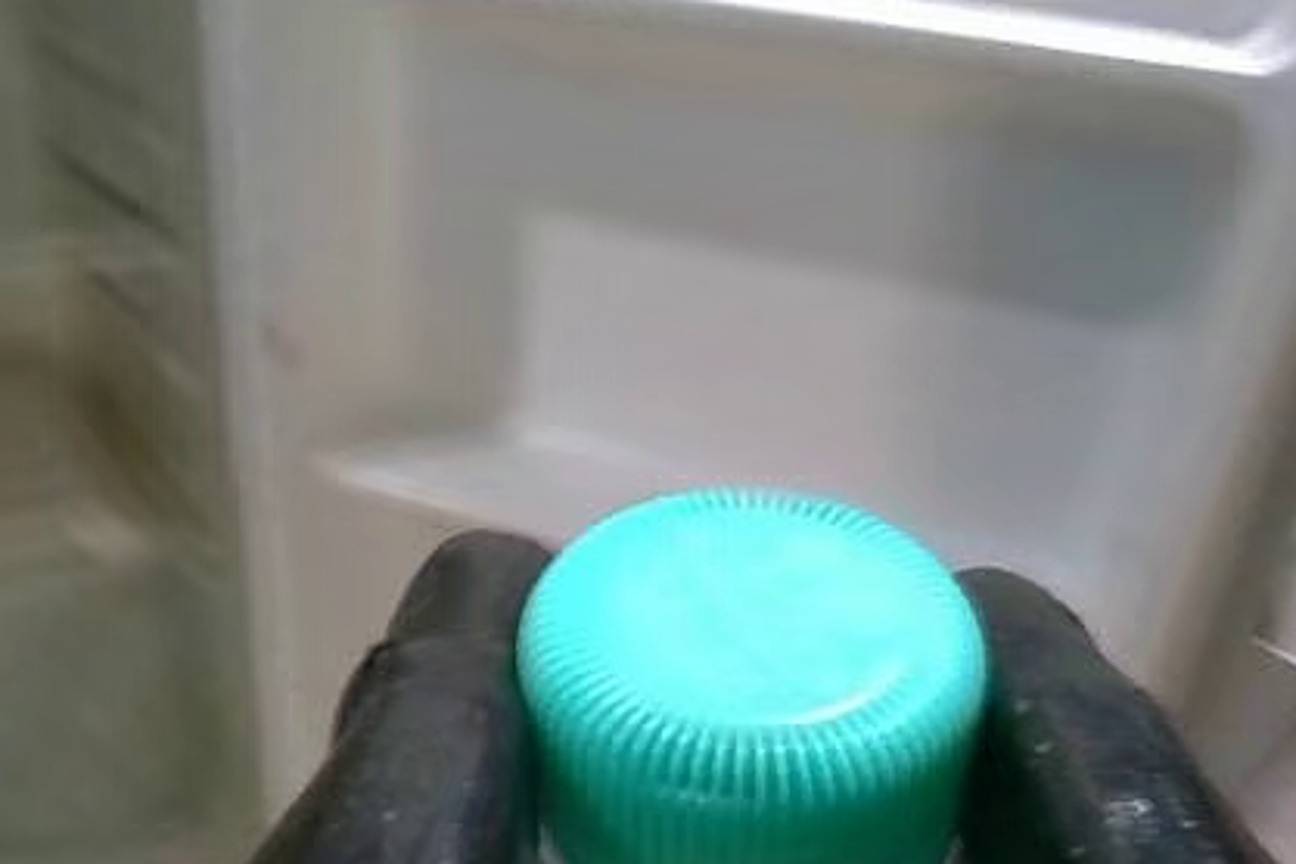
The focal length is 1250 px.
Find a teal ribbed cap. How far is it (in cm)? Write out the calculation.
Location: (750, 666)
Edges: (536, 727), (974, 727)
Apparent span = 974 - 536 = 438 px
True span ~ 2.7 cm
Depth = focal length * true span / apparent span = 1250 * 2.7 / 438 = 7.7 cm
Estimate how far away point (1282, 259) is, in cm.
35.1
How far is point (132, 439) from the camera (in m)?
0.801
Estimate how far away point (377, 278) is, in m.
0.539
